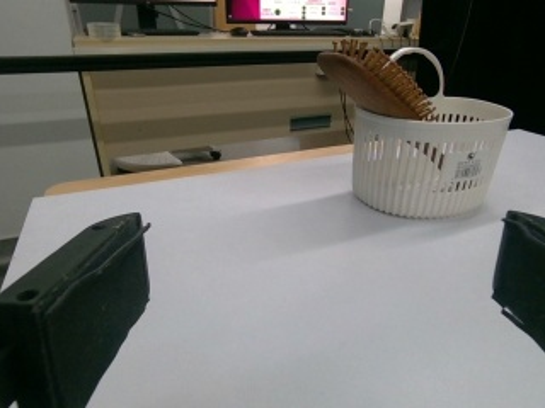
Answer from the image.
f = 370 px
whether the surface at (4, 126) is farther from the viewer than the surface at (486, 361)

yep

Given 15 inches, is the surface at (212, 320) nearer the camera than that?

yep

what is distance of the surface at (462, 391) to the camera

around 7.8 inches

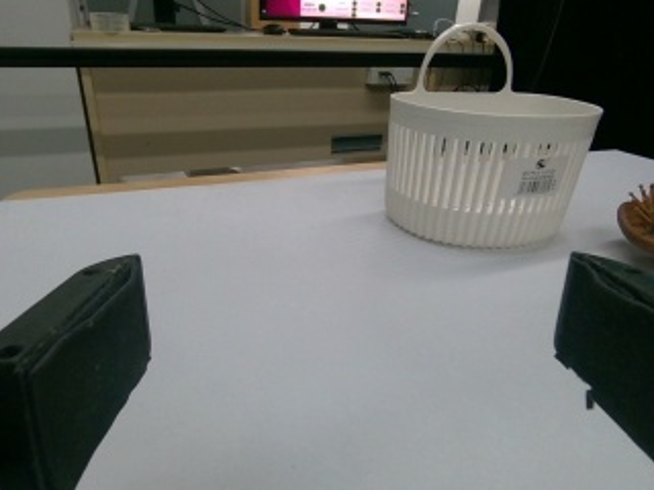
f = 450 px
whether the surface at (180, 101) is farther from the viewer than the surface at (107, 243)

yep

Given 4 inches, is the surface at (211, 433) nearer the camera than that?

nope

what is distance of the surface at (321, 82) to the camera

around 59.8 inches

